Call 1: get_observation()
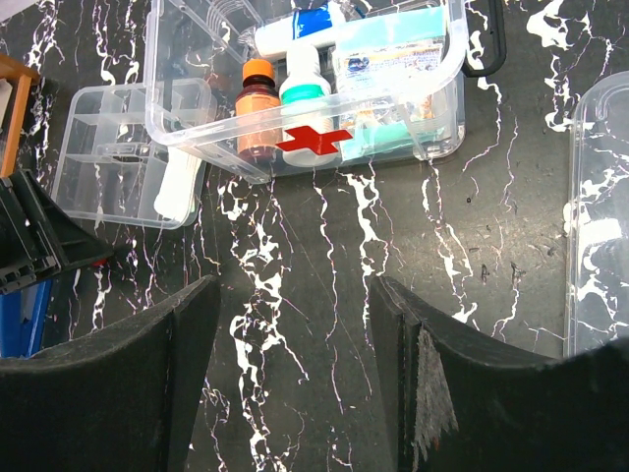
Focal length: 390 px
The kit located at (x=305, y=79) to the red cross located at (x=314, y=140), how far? roughly 7.4 cm
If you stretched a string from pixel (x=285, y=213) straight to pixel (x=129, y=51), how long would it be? roughly 31.5 cm
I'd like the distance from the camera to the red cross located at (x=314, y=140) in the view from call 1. roughly 28.4 cm
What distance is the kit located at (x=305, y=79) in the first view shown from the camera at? roughly 32.3 cm
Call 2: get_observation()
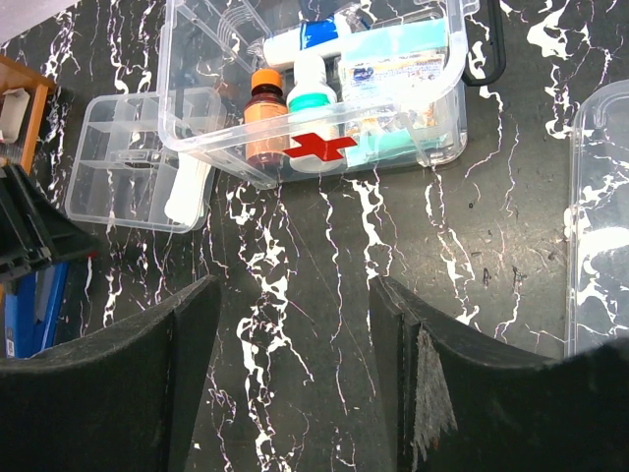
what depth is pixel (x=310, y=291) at roughly 34.8 cm
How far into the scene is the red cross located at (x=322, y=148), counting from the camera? roughly 29.8 cm
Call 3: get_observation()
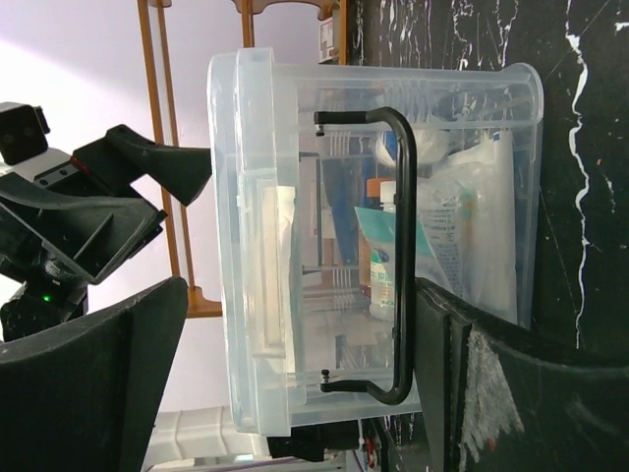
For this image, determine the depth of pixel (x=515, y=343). roughly 7.9 cm
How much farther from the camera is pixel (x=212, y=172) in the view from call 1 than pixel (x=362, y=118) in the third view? 25.9 cm
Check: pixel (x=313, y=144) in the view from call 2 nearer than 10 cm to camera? no
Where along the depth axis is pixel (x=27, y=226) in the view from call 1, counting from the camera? roughly 35.0 cm
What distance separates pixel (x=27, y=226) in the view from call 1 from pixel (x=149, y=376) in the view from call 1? roughly 35.3 cm
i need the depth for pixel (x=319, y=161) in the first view roughly 33.0 cm
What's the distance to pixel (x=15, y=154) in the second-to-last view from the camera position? roughly 54.6 cm
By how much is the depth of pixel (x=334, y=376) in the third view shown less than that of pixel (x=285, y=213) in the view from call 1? 20.2 cm
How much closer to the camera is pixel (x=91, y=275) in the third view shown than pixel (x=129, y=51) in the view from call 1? 19.2 cm
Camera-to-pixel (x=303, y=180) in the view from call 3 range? roughly 14.7 cm
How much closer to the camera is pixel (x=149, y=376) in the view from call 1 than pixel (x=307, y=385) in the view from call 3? 7.2 cm
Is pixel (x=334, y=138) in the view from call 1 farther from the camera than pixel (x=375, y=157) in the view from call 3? yes
